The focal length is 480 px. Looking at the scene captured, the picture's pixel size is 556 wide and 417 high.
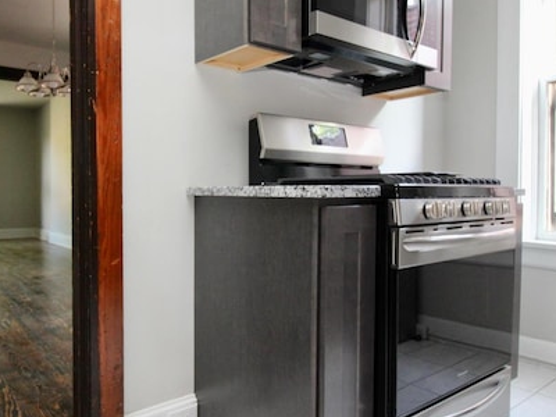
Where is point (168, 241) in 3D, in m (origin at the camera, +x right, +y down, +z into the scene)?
(-0.38, 0.12, 1.64)

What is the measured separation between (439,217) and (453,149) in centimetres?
165

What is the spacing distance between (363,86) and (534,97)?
1.01m

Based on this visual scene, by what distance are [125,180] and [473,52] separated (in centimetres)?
222

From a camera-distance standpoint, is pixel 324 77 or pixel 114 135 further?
pixel 324 77

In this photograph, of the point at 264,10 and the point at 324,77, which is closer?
the point at 264,10

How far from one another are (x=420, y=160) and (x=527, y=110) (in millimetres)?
580

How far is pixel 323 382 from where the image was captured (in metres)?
1.26

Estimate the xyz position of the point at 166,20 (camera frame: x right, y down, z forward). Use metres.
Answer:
(-0.39, -0.65, 1.63)

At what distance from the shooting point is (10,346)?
8.34ft

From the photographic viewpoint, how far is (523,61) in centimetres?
266

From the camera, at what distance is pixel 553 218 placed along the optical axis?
2659mm

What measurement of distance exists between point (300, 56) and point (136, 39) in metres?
0.57

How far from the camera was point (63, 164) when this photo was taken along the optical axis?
24.2 ft

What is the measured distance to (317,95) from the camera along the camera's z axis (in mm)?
2166

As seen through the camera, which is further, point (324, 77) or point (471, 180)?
point (324, 77)

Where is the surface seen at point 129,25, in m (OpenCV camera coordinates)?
(-0.49, -0.60, 1.53)

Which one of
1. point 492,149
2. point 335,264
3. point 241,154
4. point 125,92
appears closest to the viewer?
point 335,264

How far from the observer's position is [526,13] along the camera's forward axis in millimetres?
2654

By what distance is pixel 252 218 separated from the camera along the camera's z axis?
1.47m

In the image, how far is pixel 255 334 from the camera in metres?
1.46

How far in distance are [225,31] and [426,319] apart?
110cm

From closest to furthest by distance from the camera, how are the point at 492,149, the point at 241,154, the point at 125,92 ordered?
the point at 125,92 < the point at 241,154 < the point at 492,149
